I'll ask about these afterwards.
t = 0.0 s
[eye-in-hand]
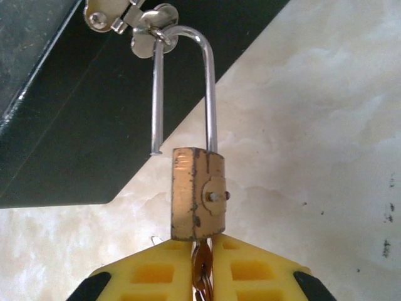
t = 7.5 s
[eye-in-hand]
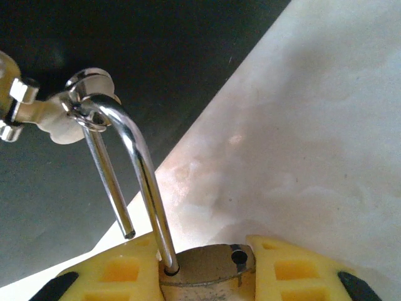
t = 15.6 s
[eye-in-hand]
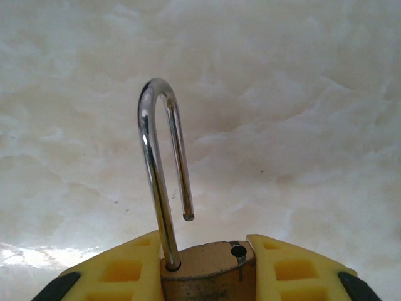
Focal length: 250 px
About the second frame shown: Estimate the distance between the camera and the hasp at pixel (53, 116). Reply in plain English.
0.074 metres.
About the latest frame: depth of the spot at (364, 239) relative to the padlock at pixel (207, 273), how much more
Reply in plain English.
0.088 metres, approximately.
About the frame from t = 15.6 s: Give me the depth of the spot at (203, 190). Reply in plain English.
I'd estimate 0.151 metres.
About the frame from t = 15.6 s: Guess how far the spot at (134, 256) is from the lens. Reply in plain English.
Depth: 0.073 metres.
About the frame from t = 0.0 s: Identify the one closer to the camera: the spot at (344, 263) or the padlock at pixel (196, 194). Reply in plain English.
That's the padlock at pixel (196, 194).
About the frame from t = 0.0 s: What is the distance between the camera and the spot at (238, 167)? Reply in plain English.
Approximately 0.132 metres.
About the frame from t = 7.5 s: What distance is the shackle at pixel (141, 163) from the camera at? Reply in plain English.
It's about 0.066 metres away.
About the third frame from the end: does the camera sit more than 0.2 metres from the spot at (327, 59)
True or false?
False.
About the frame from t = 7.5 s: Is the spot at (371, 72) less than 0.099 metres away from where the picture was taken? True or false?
True.
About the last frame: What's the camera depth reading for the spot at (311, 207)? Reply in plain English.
Close to 0.158 metres.
